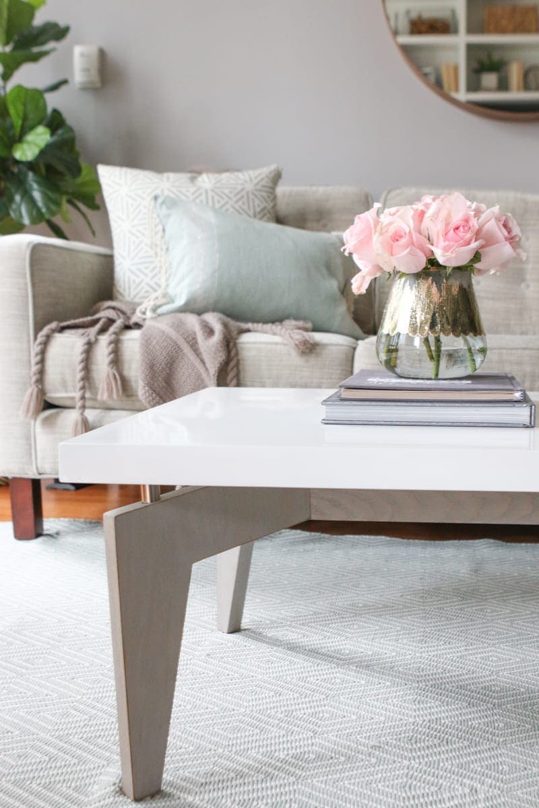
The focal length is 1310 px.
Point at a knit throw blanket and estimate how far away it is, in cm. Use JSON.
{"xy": [162, 354], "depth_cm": 270.6}
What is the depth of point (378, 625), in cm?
225.5
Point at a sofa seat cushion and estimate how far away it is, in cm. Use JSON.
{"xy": [251, 366], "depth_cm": 273.9}
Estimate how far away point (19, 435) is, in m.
2.76
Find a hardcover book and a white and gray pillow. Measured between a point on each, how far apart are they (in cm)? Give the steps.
Hardcover book: at (430, 387), depth ~ 189.9 cm
White and gray pillow: at (148, 225), depth ~ 313.4 cm
Offset in the image plane ~ 66.0 cm
Depth offset = 313.4 - 189.9 = 123.5 cm
Straight-line distance = sqrt(offset in the image plane**2 + depth offset**2) = sqrt(66.0**2 + 123.5**2) = 140.0 cm
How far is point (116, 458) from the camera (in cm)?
176.7
